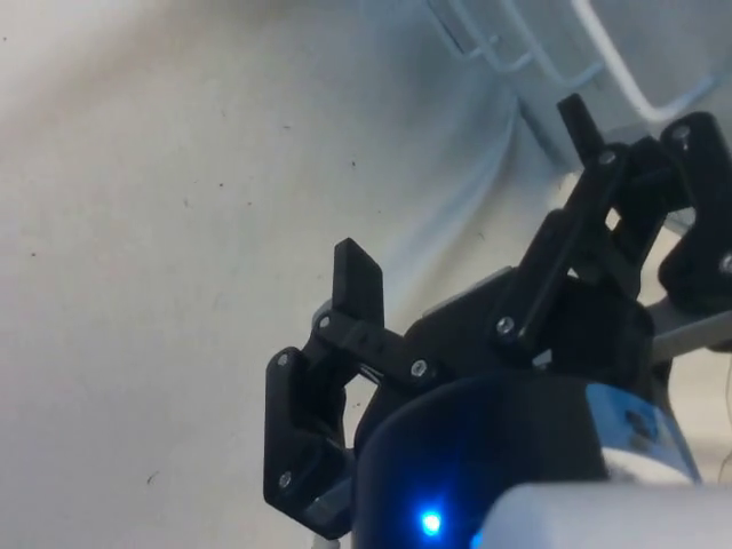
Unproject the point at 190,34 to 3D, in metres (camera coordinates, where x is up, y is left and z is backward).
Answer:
(0.173, 0.122, -0.480)

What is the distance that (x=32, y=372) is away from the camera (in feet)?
1.830

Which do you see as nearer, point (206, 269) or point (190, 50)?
point (190, 50)

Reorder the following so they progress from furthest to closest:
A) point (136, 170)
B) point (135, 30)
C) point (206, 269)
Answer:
point (206, 269), point (136, 170), point (135, 30)

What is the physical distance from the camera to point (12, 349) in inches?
21.55

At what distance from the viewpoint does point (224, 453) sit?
0.614 m

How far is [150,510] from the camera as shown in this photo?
0.625m

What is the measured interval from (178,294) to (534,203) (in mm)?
295

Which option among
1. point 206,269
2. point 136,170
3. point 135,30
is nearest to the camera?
point 135,30

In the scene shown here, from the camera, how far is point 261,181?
1.728 feet

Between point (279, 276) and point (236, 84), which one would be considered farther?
point (279, 276)

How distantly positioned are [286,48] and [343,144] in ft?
0.260

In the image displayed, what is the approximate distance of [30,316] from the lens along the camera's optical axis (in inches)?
21.24

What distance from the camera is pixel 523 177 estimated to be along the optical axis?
55.6 cm

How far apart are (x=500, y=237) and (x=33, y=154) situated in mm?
358

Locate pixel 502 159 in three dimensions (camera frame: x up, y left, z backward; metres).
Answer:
(0.100, -0.105, -0.547)

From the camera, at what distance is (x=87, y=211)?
0.515 m

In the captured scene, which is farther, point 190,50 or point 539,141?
point 539,141

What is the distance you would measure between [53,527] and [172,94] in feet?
1.295

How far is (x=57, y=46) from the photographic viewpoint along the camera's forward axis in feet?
1.541

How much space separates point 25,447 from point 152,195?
0.246 metres

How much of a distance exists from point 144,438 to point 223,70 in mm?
313

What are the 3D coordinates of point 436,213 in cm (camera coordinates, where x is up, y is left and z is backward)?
(5.9, -5.5, -55.8)
